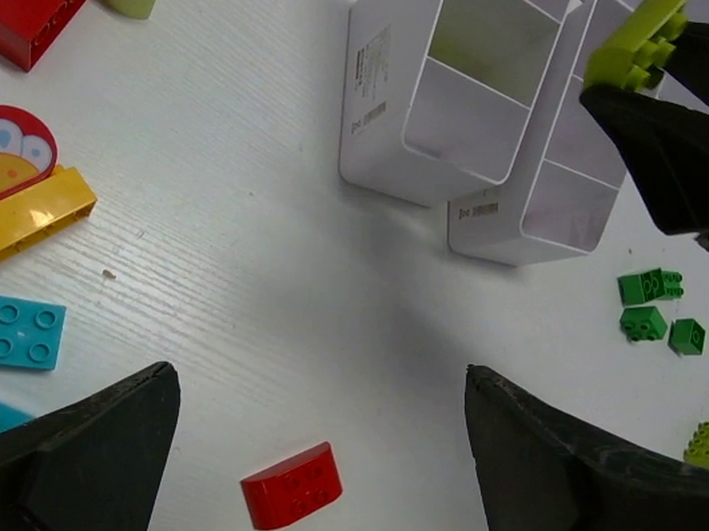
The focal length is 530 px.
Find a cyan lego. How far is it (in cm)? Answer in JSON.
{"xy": [23, 332], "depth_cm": 24.6}
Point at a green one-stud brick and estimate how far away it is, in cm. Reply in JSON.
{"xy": [644, 324], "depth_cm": 52.8}
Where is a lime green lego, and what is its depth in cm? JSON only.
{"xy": [632, 59], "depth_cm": 21.4}
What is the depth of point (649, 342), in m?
0.576
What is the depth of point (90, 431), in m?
0.097
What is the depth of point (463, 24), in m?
0.340
